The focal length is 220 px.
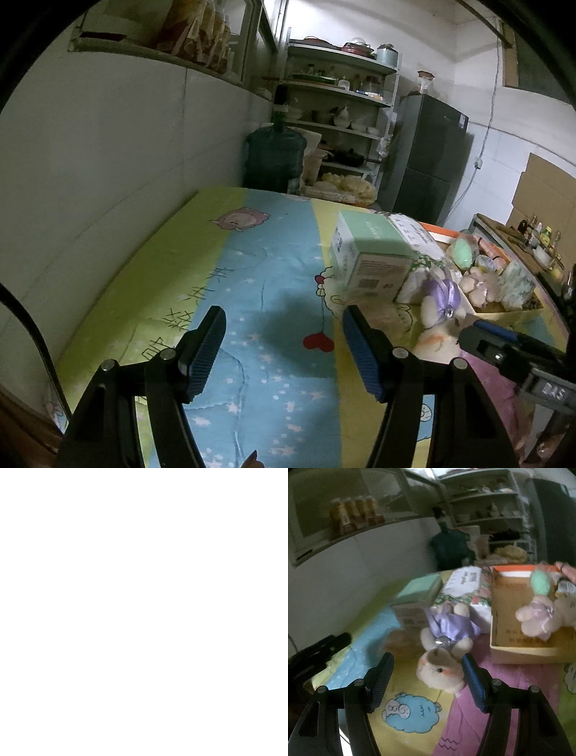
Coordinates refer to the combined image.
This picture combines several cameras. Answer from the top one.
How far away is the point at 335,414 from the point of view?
12.8 cm

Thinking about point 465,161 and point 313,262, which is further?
point 465,161

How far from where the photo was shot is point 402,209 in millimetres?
1879

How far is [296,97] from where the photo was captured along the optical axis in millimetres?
1715

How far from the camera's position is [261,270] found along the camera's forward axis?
0.829ft

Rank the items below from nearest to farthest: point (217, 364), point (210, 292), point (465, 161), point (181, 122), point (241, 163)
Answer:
point (217, 364) → point (210, 292) → point (181, 122) → point (241, 163) → point (465, 161)

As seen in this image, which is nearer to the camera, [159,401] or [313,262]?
[159,401]

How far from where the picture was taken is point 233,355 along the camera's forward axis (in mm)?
162

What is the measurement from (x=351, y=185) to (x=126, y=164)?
1.229 metres

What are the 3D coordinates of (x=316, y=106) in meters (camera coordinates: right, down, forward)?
(0.282, -1.371, 1.755)

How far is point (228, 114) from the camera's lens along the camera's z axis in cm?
55.5

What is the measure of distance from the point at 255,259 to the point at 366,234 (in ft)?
0.434

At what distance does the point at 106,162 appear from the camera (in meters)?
0.165

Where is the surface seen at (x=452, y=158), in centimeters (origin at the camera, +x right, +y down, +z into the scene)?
(157.2, -88.3, 150.8)

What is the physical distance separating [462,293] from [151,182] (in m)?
0.443

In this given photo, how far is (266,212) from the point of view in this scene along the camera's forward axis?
374 millimetres

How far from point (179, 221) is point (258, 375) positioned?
27.2 cm
